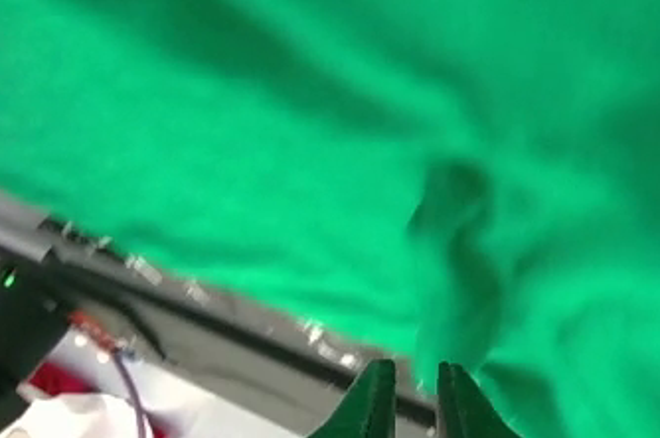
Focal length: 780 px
Estimate depth: the green cloth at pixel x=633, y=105. Roughly is fine.
=> 6 inches
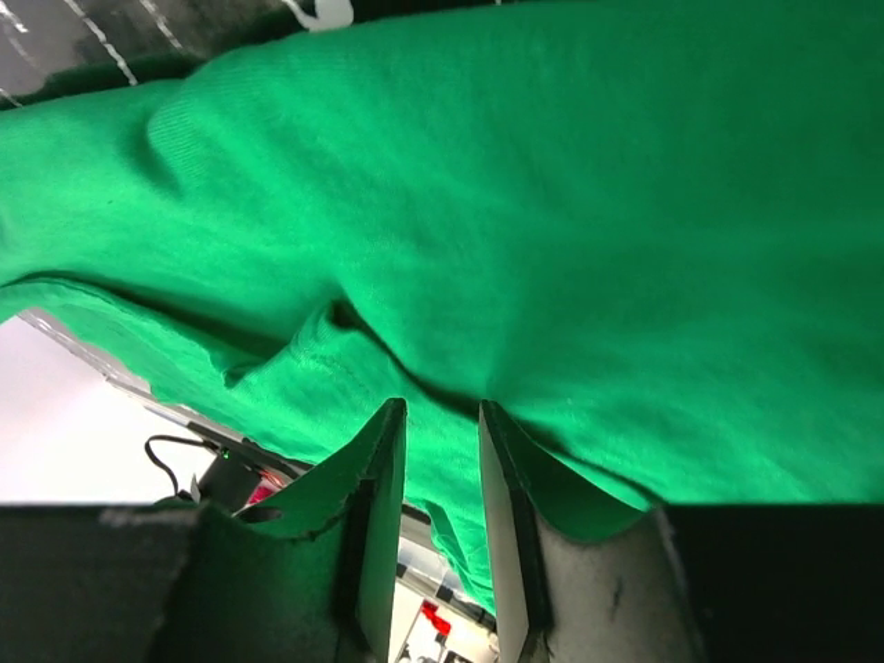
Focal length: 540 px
Estimate depth: the green cloth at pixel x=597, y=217. Roughly is fine.
=> 3 inches
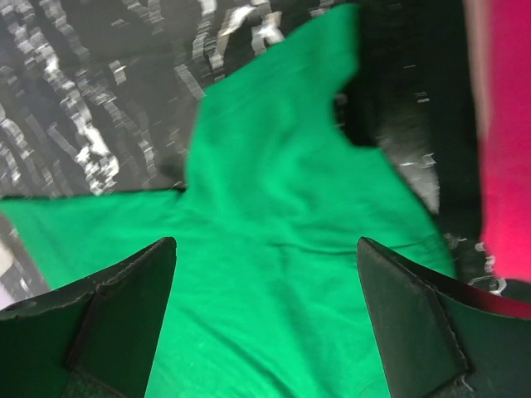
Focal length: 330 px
Estimate depth: the green cloth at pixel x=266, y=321. Roughly is fine.
=> 12 inches
